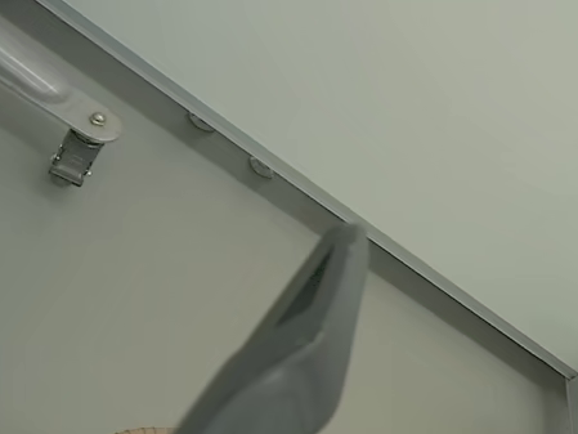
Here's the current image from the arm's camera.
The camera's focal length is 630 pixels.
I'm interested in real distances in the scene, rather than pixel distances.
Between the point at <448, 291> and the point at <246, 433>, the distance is 836 mm.
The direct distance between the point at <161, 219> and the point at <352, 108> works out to 255 mm.
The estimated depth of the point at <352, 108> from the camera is 760 mm.
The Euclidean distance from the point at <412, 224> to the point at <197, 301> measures 287 mm.
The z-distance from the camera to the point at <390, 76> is 724 mm.
